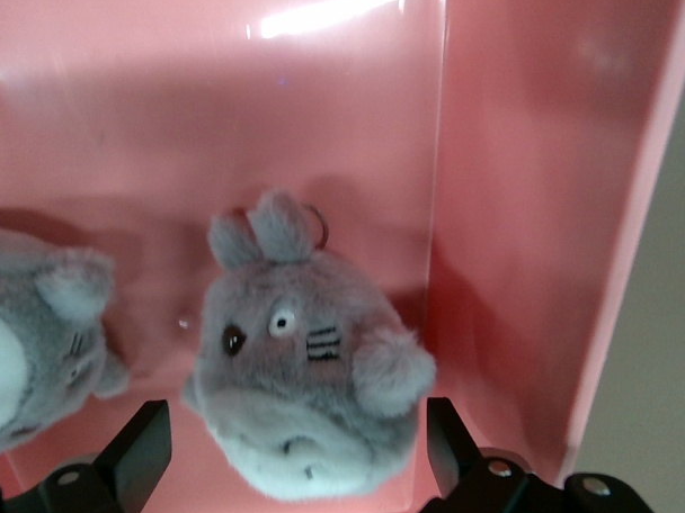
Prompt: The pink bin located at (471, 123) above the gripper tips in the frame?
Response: Yes.

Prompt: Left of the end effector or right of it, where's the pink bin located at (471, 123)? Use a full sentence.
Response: The pink bin located at (471, 123) is positioned to the gripper's right.

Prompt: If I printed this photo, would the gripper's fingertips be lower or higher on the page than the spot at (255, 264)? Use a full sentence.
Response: The gripper's fingertips are lower in the photo.

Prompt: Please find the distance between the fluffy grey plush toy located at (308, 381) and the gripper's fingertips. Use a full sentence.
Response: The straight-line distance between the gripper tips and the fluffy grey plush toy located at (308, 381) is 3.5 cm.

